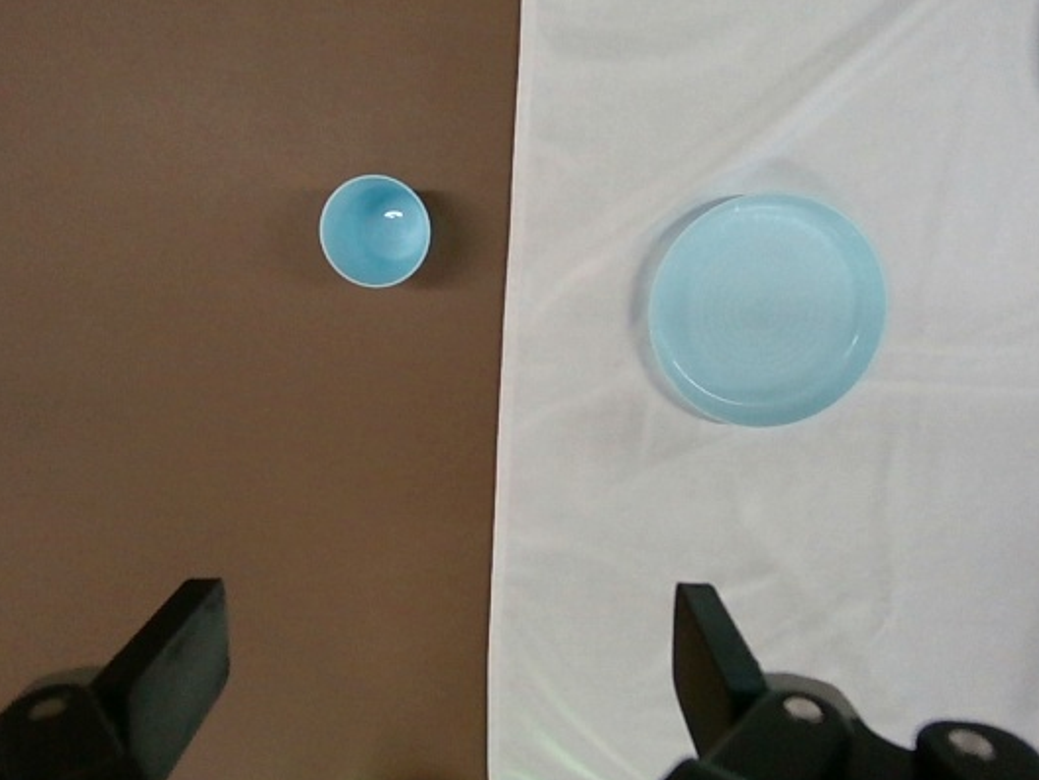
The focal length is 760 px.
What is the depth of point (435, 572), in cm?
64.8
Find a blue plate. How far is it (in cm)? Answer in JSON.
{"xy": [768, 309], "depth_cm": 60.2}
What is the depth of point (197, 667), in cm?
13.7
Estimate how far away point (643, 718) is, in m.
0.668
